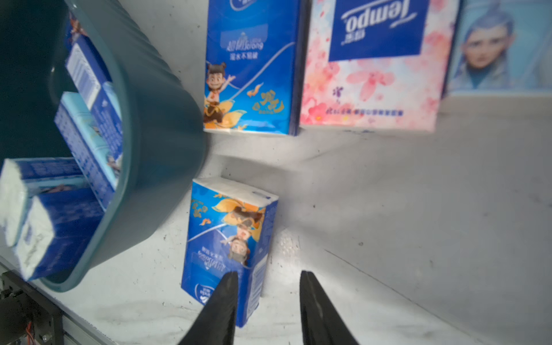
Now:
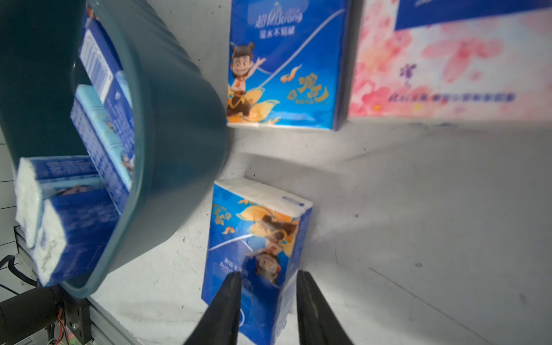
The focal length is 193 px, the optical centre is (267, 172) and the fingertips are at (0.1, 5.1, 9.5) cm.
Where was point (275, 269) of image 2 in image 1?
[245, 252]
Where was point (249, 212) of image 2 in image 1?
[222, 205]
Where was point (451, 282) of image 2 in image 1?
[384, 255]
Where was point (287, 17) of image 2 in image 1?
[252, 44]
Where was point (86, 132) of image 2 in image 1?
[72, 135]
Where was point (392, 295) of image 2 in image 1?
[343, 271]
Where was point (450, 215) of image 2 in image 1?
[381, 202]
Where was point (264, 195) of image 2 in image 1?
[236, 190]
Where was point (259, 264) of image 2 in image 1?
[232, 249]
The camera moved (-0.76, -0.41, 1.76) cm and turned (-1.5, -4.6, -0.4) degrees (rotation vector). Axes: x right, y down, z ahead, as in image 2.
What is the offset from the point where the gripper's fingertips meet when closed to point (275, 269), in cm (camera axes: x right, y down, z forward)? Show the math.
Same point in image 1: (245, 252)
Lens distortion: small
Corrected for the turn = (245, 252) rotated by (1.5, 4.6, 0.4) degrees = (260, 246)
Disparity in y = 246 - 269 = -23 px
Pixels from centre = 246 - 172 = 74 px
Depth = (focal length * move down - pixels from centre * move ahead) / disparity = (193 * (-0.41) - 74 * 1.76) / (-23) = (-79.13 - 130.24) / (-23) = -209.37 / (-23) = 9.1 cm
Right of the camera ≈ 0.3 cm
Down from the camera ≈ 4.3 cm
From the fingertips = (right, down, depth) - fingertips = (0.3, 4.3, 9.1) - (0.1, 5.1, 9.5) = (0.2, -0.8, -0.4) cm
Between the fingers? yes
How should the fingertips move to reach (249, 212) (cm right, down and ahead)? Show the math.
Same point in image 1: (222, 205)
Lens distortion: small
Corrected for the turn = (222, 205) rotated by (1.5, 4.6, 0.4) degrees = (238, 199)
Disparity in y = 199 - 212 = -13 px
Pixels from centre = 199 - 172 = 27 px
Depth = (focal length * move down - pixels from centre * move ahead) / disparity = (193 * (-0.41) - 27 * 1.76) / (-13) = (-79.13 - 47.52) / (-13) = -126.65 / (-13) = 9.7 cm
Right of the camera = (x - centre x) * depth / focal length = (249 - 267) * 9.7 / 193 = -0.9 cm
Down from the camera = (y - centre y) * depth / focal length = (212 - 172) * 9.7 / 193 = 2.0 cm
From the fingertips = (right, down, depth) - fingertips = (-0.9, 2.0, 9.7) - (0.1, 5.1, 9.5) = (-1.0, -3.1, 0.2) cm
Between the fingers? no
